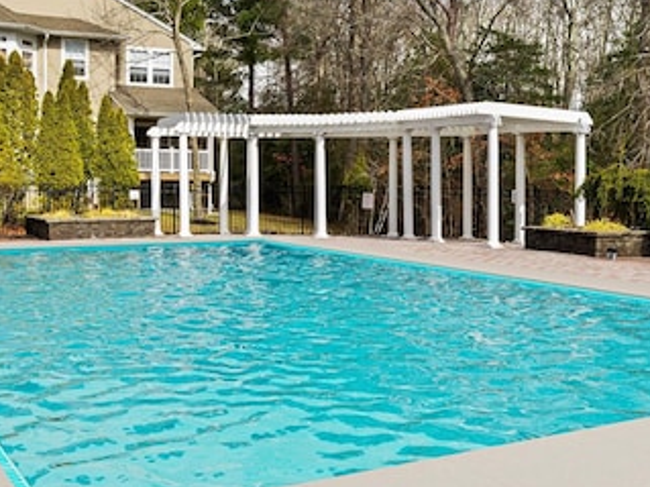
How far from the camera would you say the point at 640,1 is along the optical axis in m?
22.6

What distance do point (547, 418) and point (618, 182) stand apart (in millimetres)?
12305

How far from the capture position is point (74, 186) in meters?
23.4

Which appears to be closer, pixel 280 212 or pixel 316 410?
pixel 316 410

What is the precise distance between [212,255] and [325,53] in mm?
15080

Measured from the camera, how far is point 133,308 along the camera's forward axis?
38.2 feet

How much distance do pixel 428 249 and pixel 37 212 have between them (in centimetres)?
1041

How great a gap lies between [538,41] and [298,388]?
23483 millimetres

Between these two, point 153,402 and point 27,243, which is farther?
point 27,243

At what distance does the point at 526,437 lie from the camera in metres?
6.08

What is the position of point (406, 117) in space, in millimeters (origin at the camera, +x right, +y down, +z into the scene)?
(1858, -2879, 20105)

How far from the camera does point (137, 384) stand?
7.73 metres

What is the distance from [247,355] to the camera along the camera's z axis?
29.0ft

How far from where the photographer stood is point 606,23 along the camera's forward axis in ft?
86.6

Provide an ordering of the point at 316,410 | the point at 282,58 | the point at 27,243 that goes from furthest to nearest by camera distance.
the point at 282,58
the point at 27,243
the point at 316,410

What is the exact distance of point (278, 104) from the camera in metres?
36.7

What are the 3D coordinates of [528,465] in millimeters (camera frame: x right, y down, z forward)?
(1063, 1153, 4657)

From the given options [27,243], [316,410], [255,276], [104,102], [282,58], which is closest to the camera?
[316,410]

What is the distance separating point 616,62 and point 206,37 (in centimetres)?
1821

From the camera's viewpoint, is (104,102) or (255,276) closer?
(255,276)

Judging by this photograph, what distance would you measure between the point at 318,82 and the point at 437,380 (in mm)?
25958

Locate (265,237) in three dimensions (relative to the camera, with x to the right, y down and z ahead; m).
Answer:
(-1.40, -0.16, 21.70)

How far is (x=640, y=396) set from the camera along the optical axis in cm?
708
